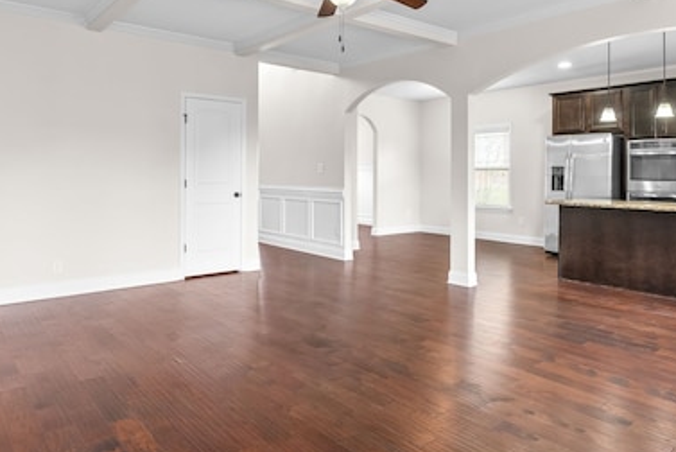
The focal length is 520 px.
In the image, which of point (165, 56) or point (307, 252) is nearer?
point (165, 56)

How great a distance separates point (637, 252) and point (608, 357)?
2331mm

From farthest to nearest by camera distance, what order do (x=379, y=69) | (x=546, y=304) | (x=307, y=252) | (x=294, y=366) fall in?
(x=307, y=252) > (x=379, y=69) > (x=546, y=304) > (x=294, y=366)

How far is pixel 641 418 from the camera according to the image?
9.22 feet

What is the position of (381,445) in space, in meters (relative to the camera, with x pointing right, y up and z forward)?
(0.19, -0.99, 2.51)

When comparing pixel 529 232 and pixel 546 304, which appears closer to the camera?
pixel 546 304

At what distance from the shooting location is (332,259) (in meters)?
7.58

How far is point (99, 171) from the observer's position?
5.30 metres

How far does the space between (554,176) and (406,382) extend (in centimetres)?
572

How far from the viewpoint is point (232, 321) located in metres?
4.43

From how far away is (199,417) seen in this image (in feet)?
9.12

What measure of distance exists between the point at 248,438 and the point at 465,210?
379 centimetres

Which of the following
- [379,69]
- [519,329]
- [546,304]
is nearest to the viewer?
[519,329]

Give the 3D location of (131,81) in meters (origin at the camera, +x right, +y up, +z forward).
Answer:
(-2.21, 1.55, 5.43)

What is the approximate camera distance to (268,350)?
148 inches

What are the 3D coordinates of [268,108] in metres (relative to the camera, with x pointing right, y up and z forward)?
(-1.23, 2.08, 9.01)

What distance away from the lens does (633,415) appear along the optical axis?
9.34 feet

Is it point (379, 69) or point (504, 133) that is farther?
point (504, 133)

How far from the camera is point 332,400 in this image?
2965 millimetres

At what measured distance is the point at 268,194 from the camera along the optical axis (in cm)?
910

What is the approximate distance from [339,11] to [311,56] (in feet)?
7.24

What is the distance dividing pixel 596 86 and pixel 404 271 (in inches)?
167

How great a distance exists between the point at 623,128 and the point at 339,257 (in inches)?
169
